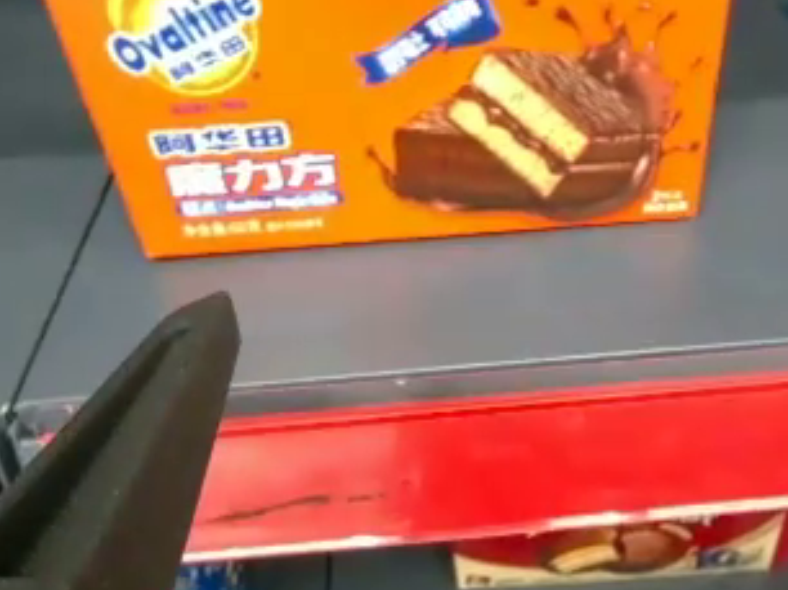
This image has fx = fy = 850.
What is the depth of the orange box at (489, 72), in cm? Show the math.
Real size ≈ 17.0 cm
Opposite edges: (75, 72), (717, 72)
Size in pixels = 717 - 75 = 642 px
Distance from the camera = focal length * real size / size in pixels = 850 * 17.0 / 642 = 22.5 cm
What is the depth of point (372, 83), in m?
0.226
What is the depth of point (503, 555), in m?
0.599
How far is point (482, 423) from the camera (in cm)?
21.9
